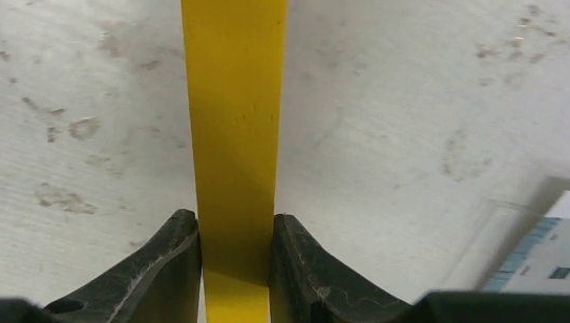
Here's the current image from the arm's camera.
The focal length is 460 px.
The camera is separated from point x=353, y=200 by 18.4cm.
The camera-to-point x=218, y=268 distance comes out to 13.7cm.
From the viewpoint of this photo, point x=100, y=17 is 12.8cm away.
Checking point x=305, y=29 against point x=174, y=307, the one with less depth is point x=174, y=307.
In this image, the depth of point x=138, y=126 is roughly 14.9cm.
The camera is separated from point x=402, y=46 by 15.1cm.
